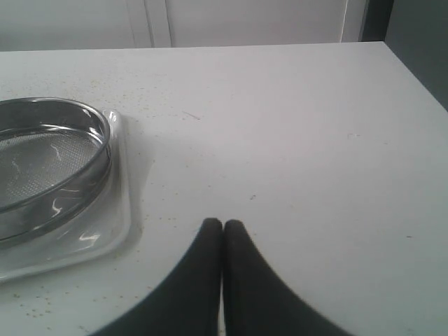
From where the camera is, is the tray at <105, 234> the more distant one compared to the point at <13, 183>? no
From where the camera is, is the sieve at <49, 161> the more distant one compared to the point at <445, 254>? yes
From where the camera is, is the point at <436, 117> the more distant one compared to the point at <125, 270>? yes
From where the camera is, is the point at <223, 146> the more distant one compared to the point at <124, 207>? yes
